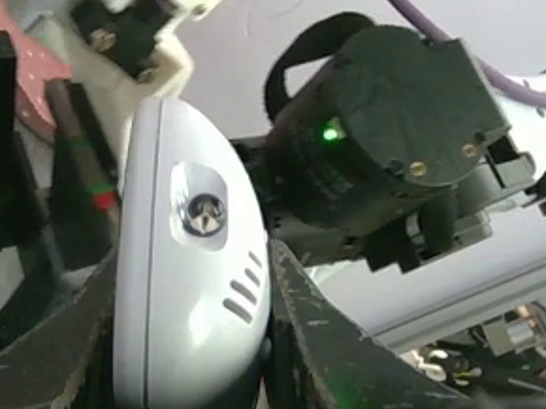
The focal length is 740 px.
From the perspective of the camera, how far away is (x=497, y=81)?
355 mm

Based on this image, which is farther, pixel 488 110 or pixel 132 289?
pixel 488 110

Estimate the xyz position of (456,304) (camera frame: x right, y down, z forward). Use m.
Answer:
(0.215, 0.117, 0.902)

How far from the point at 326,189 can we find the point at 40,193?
0.368 feet

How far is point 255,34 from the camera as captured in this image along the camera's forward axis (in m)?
0.814

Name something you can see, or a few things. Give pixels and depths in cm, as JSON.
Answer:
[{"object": "remote", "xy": [185, 249], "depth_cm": 9.5}]

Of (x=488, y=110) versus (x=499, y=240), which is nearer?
(x=488, y=110)

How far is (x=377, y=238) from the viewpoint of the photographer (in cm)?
32.0

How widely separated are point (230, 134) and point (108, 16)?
65.6 cm

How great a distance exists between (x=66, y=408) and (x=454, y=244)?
0.901 ft

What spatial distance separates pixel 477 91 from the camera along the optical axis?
0.241m

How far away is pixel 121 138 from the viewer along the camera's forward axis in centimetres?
22.1

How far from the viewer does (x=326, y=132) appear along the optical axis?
0.225m

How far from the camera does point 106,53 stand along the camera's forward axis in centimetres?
19.6

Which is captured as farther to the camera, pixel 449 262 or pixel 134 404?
pixel 449 262

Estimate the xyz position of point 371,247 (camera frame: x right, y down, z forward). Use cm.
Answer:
(4.2, 1.8, 32.4)

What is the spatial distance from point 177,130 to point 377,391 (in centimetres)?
4.5

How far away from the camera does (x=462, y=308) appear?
89.7 cm
